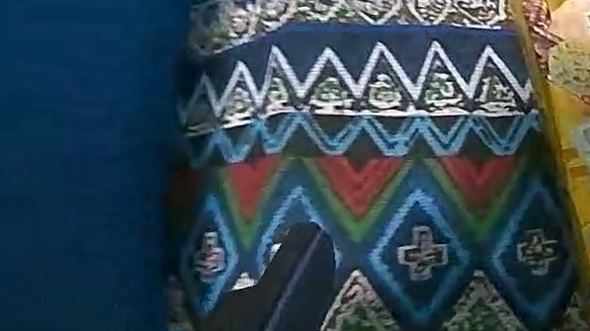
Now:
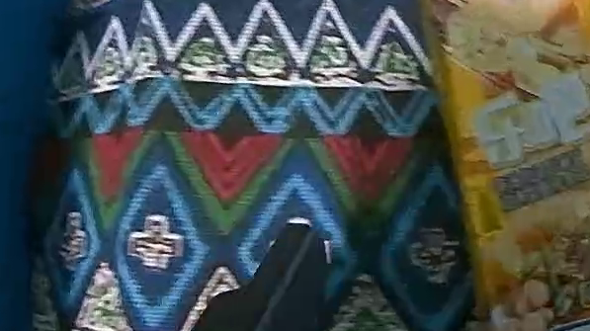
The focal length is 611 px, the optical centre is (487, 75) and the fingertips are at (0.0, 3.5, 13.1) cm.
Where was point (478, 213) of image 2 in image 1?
[581, 208]
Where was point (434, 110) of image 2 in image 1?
[532, 131]
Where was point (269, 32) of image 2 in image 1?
[386, 70]
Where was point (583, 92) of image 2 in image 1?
out of view
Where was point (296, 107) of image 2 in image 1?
[414, 133]
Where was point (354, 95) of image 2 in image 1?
[463, 121]
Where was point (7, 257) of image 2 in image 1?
[140, 273]
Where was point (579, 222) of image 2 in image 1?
out of view
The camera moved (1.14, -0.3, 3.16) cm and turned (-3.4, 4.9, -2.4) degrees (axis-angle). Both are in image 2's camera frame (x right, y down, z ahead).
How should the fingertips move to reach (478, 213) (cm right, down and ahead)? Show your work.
Match in image 1: (581, 208)
Lens distortion: small
Corrected for the turn = (581, 208) rotated by (3.4, -4.9, 2.4) degrees = (523, 172)
Shift in x = 523 - 478 = 45 px
Pixels from centre = 523 - 487 = 36 px
Depth = (focal length · move right - pixels from centre · move ahead) / shift = (611 · 1.14 - 36 · 3.16) / 45 = (696.54 - 113.76) / 45 = 582.78 / 45 = 13.0 cm
Right of the camera = (x - centre x) · depth / focal length = (478 - 487) · 13.0 / 611 = -0.2 cm
Down from the camera = (y - centre y) · depth / focal length = (213 - 75) · 13.0 / 611 = 2.9 cm
From the fingertips = (right, down, depth) - fingertips = (-0.2, 2.9, 13.0) - (0.0, 3.5, 13.1) = (-0.2, -0.6, -0.1) cm
Between the fingers? yes
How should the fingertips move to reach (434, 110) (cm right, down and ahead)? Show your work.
Match in image 1: (532, 131)
Lens distortion: small
Corrected for the turn = (532, 131) rotated by (3.4, -4.9, 2.4) degrees = (478, 95)
Shift in x = 478 - 434 = 44 px
Pixels from centre = 478 - 487 = -9 px
Depth = (focal length · move right - pixels from centre · move ahead) / shift = (611 · 1.14 - (-9) · 3.16) / 44 = (696.54 - (-28.44)) / 44 = 724.98 / 44 = 16.5 cm
Right of the camera = (x - centre x) · depth / focal length = (434 - 487) · 16.5 / 611 = -1.4 cm
Down from the camera = (y - centre y) · depth / focal length = (110 - 75) · 16.5 / 611 = 0.9 cm
From the fingertips = (right, down, depth) - fingertips = (-1.4, 0.9, 16.5) - (0.0, 3.5, 13.1) = (-1.4, -2.6, 3.4) cm
Between the fingers? no
